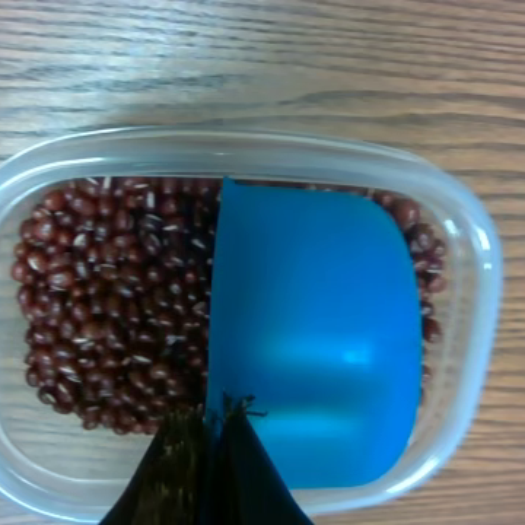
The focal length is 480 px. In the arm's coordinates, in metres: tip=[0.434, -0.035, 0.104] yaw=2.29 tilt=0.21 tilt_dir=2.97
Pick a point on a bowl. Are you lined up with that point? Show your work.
Bowl: at (59, 483)
Going straight down, the gripper lands at: (190, 316)
Offset right in the picture ≈ -0.043 m
Offset up in the picture ≈ -0.047 m
Picture right, in the arm's axes = (cos(yaw), sin(yaw)) = (cos(2.29), sin(2.29)) = (-0.659, 0.752)
Picture up, in the arm's axes = (-sin(yaw), cos(yaw)) = (-0.752, -0.659)
Move = offset right × picture right + offset up × picture up = -0.043 × (-0.659, 0.752) + (-0.047) × (-0.752, -0.659) = (0.064, -0.001) m
Goal = tip + move = (0.434, -0.035) + (0.064, -0.001) = (0.498, -0.036) m
Distance to move = √(0.064² + (-0.001)²) = 0.064 m
Lined up (within 0.02 m)? 0.064 ≥ 0.02, so no
